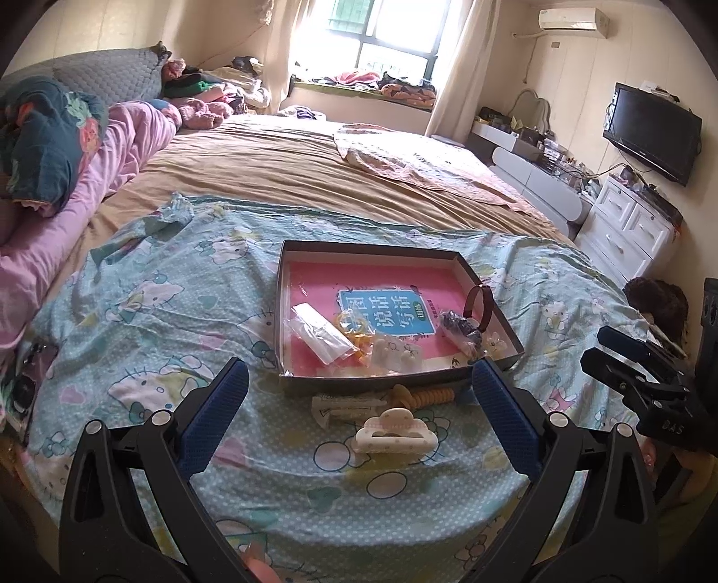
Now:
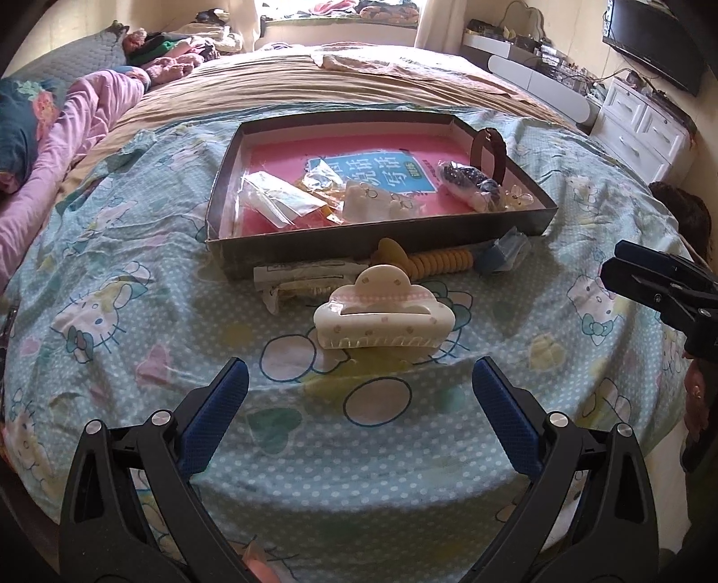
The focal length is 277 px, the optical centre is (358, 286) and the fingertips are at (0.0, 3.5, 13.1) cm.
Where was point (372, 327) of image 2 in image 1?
[389, 445]
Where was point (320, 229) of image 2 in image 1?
[358, 377]
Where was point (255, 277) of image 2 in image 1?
[313, 403]
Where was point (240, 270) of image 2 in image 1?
[297, 392]
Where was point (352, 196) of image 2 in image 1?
[378, 348]
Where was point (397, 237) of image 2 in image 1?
[406, 383]
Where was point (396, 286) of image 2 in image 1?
[405, 420]
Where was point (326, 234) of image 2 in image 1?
[361, 380]
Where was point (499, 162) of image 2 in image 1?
[487, 309]
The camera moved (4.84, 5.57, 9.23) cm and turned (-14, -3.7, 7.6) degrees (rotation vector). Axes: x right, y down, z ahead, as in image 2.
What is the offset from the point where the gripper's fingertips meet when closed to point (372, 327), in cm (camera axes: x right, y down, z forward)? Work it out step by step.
In image 1: (389, 445)
Lens distortion: too large to triangulate
Estimated depth ~ 14.0 cm
Right of the camera = (x - centre x) * depth / focal length = (372 - 358) * 14.0 / 277 = 0.7 cm
Down from the camera = (y - centre y) * depth / focal length = (327 - 286) * 14.0 / 277 = 2.1 cm
From the fingertips = (right, down, depth) - fingertips = (0.7, 2.1, 14.0) - (0.0, 3.5, 13.1) = (0.7, -1.4, 0.9) cm
Between the fingers? maybe
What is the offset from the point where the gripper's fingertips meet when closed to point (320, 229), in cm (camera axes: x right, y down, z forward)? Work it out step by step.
In image 1: (358, 377)
Lens distortion: too large to triangulate
Estimated depth ~ 16.4 cm
Right of the camera = (x - centre x) * depth / focal length = (320 - 358) * 16.4 / 277 = -2.2 cm
Down from the camera = (y - centre y) * depth / focal length = (229 - 286) * 16.4 / 277 = -3.4 cm
From the fingertips = (right, down, depth) - fingertips = (-2.2, -3.4, 16.4) - (0.0, 3.5, 13.1) = (-2.2, -6.9, 3.3) cm
Between the fingers? no
